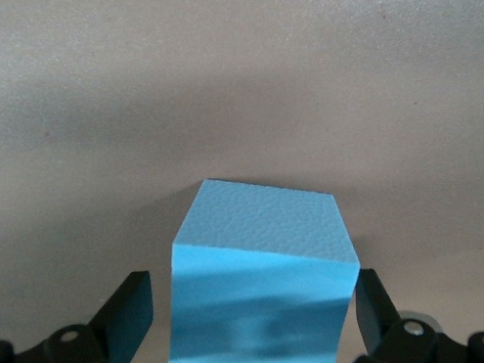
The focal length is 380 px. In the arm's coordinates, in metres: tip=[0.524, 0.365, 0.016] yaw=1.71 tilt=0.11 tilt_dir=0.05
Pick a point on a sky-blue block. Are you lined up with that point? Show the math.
Sky-blue block: at (257, 288)
Where the gripper would land: (254, 280)
Error right in the picture ≈ 0.004 m
Error up in the picture ≈ 0.023 m (measured in the arm's xy plane; from this camera angle, the point appears below the landing spot)
Picture right, in the arm's axes = (cos(yaw), sin(yaw)) = (cos(1.71), sin(1.71)) = (-0.139, 0.990)
Picture up, in the arm's axes = (-sin(yaw), cos(yaw)) = (-0.990, -0.139)
Move = error right · picture right + error up · picture up = 0.004 · (-0.139, 0.990) + 0.023 · (-0.990, -0.139) = (-0.023, 0.001) m
New position = tip + move = (0.524, 0.365) + (-0.023, 0.001) = (0.501, 0.366) m
Length of the move = √((-0.023)² + 0.001²) = 0.023 m
Lined up (within 0.02 m)? 0.023 ≥ 0.02, so no
